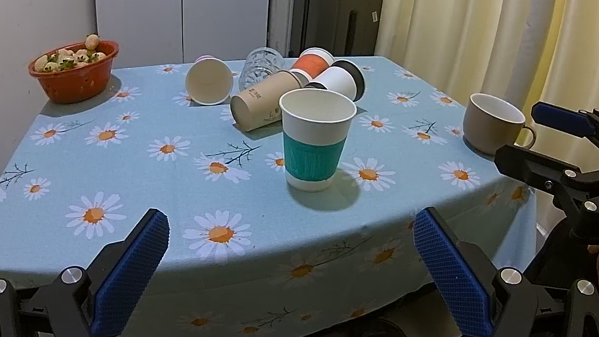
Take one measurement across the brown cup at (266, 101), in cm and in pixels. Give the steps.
Real size ≈ 10.5 cm
Endpoints: (234, 120), (301, 82)
Apparent size = √((301 - 234)² + (120 - 82)²) = 77 px
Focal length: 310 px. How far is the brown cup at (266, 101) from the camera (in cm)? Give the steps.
Distance from the camera = focal length · real size / apparent size = 310 · 10.5 / 77 = 42.3 cm
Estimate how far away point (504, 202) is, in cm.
39.0
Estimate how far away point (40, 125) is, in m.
0.368
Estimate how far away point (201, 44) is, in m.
1.692
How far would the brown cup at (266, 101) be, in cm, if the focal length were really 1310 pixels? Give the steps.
Distance from the camera = focal length · real size / apparent size = 1310 · 10.5 / 77 = 178.6 cm
